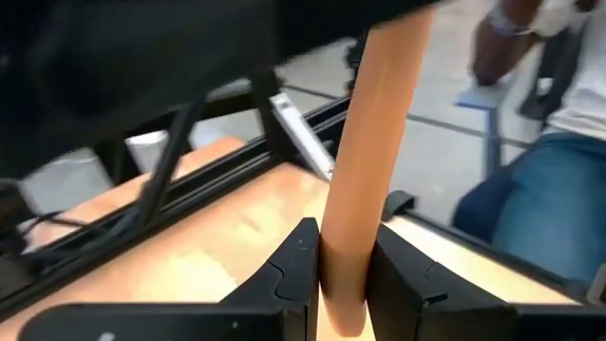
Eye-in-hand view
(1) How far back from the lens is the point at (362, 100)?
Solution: Approximately 3.2 inches
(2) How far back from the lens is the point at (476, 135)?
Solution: Approximately 81.4 inches
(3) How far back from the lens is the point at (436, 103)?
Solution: Approximately 98.8 inches
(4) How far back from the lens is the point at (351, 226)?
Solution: Approximately 3.4 inches
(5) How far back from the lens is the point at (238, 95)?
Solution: Approximately 26.6 inches
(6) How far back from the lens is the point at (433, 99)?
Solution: Approximately 101.8 inches
